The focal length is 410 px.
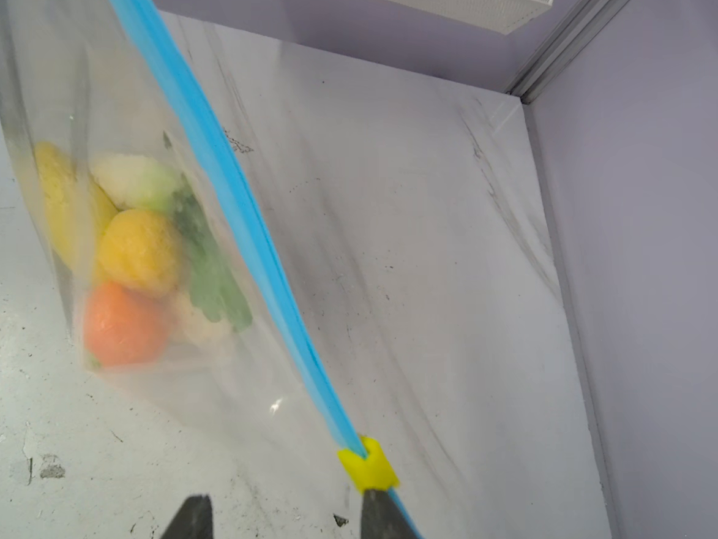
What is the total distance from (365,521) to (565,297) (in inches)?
20.76

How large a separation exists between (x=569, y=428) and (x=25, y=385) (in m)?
0.529

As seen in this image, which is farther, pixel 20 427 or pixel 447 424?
pixel 447 424

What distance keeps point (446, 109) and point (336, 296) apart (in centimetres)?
32.5

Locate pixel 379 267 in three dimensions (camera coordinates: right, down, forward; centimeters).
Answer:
(1.8, -0.1, 47.0)

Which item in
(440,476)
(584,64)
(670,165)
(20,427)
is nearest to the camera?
(20,427)

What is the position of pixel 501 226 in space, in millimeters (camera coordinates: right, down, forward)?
(170, -49, 560)

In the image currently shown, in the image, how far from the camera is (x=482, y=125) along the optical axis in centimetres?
62.4

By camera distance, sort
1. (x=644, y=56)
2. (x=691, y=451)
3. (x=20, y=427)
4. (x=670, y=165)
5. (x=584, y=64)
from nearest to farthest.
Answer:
(x=20, y=427) < (x=691, y=451) < (x=670, y=165) < (x=644, y=56) < (x=584, y=64)

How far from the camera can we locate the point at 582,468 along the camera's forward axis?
0.467 meters

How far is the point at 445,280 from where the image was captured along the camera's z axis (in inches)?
19.56

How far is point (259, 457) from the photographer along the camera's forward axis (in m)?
0.348

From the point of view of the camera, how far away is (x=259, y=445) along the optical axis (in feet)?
1.156

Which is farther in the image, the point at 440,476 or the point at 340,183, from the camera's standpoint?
the point at 340,183

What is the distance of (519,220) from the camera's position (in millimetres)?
576

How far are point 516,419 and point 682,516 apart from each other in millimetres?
148

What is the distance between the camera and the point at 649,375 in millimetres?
480

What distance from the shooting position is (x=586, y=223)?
58.0 cm

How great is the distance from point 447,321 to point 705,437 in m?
0.231

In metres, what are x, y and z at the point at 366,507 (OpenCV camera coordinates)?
(0.001, 0.049, 0.092)

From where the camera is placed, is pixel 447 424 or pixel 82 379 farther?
pixel 447 424

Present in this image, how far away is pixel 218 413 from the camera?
0.348 meters

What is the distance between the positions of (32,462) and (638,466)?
0.566 metres
